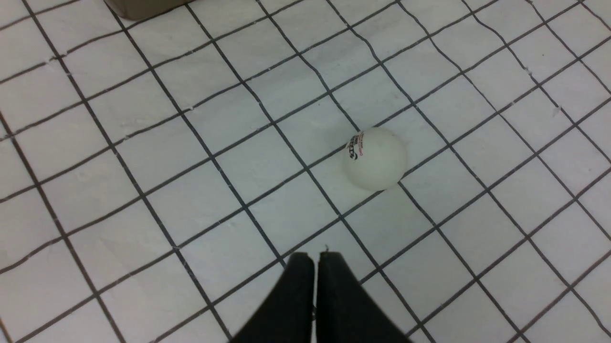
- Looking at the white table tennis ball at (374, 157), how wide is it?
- About 3.8 cm, judging by the image.
